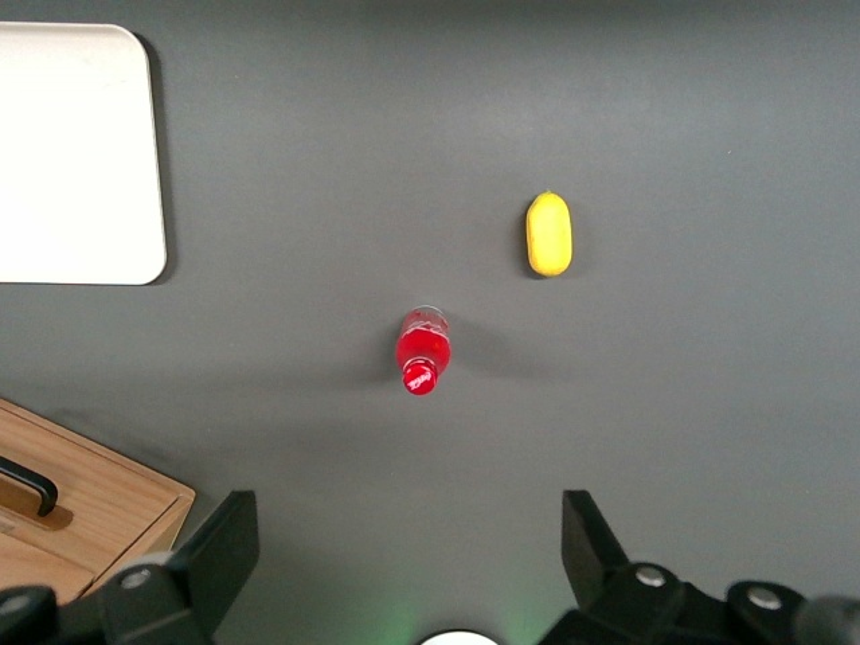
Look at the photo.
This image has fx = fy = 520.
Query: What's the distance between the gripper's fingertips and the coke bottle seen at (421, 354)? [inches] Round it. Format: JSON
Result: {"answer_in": 12}
